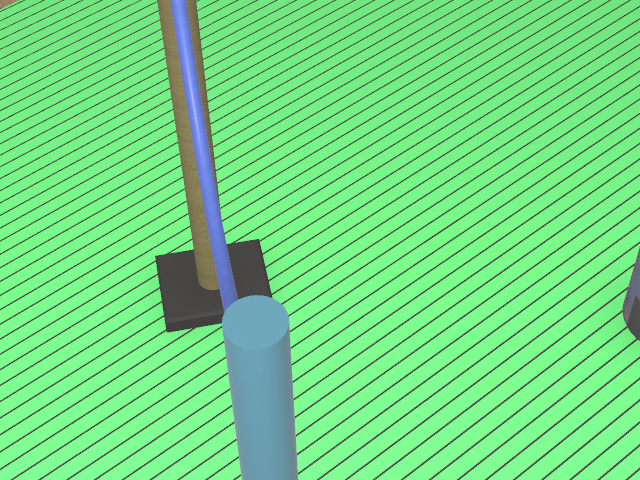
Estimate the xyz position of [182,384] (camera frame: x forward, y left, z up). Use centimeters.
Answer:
(83.3, 9.5, -10.0)

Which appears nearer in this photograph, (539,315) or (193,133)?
(193,133)

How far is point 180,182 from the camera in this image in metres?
0.958

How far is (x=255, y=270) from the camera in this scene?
87.9 centimetres

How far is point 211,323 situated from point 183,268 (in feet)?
0.161

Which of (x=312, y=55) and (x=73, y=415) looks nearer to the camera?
(x=73, y=415)

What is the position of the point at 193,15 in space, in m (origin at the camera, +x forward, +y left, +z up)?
(0.684, 0.072, 0.128)

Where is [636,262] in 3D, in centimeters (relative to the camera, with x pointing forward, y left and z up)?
(82.0, -21.6, -1.5)

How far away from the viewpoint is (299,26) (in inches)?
42.61

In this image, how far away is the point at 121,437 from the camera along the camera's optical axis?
806 mm

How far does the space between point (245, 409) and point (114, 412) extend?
1.285 ft

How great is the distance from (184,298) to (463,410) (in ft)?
0.702

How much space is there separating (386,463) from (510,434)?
0.086 m

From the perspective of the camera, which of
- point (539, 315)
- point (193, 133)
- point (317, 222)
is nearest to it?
point (193, 133)

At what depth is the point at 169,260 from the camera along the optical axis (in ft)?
2.908

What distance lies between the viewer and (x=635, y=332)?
843 millimetres

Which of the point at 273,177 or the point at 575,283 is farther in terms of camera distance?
the point at 273,177

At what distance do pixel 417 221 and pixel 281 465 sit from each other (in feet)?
1.539

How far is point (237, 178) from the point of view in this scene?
0.960 meters

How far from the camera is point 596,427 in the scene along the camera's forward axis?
0.805m

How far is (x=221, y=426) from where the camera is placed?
0.810 metres

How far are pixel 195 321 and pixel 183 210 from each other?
0.384ft

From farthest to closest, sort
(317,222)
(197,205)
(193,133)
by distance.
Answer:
(317,222) > (197,205) > (193,133)
